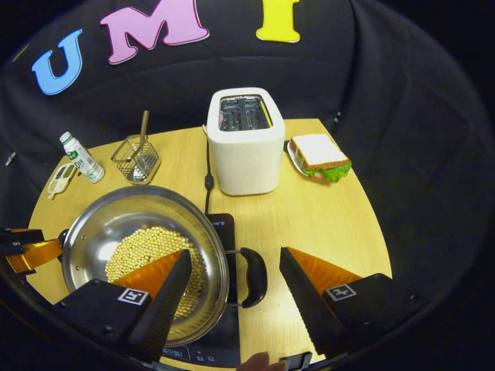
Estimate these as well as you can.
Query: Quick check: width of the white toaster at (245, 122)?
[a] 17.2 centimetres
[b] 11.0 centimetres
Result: b
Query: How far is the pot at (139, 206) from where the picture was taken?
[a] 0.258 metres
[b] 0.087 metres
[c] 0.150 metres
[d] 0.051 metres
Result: a
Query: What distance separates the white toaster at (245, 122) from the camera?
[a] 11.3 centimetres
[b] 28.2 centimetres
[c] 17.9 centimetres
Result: b
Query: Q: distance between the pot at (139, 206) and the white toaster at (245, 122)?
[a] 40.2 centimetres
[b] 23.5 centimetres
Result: b
